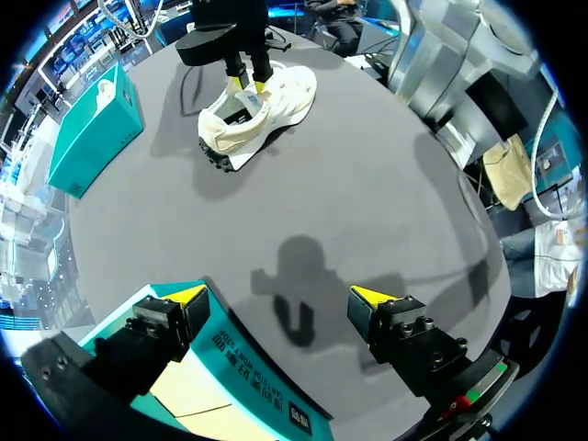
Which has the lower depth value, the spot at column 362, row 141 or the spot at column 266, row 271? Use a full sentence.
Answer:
The spot at column 362, row 141 and the spot at column 266, row 271 differ in depth, and the closer of them is the spot at column 266, row 271.
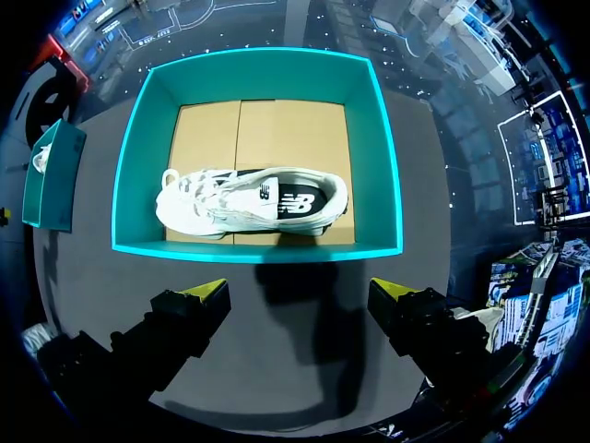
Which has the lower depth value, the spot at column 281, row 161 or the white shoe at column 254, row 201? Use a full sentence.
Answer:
The spot at column 281, row 161 and the white shoe at column 254, row 201 differ in depth, and the closer of them is the white shoe at column 254, row 201.
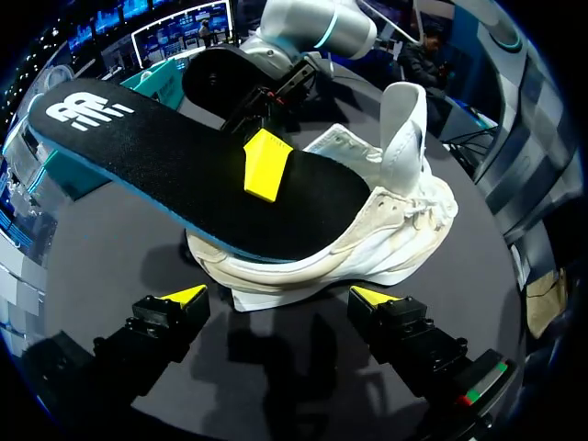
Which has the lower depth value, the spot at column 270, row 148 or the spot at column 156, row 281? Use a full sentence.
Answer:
The spot at column 270, row 148 and the spot at column 156, row 281 differ in depth, and the closer of them is the spot at column 270, row 148.
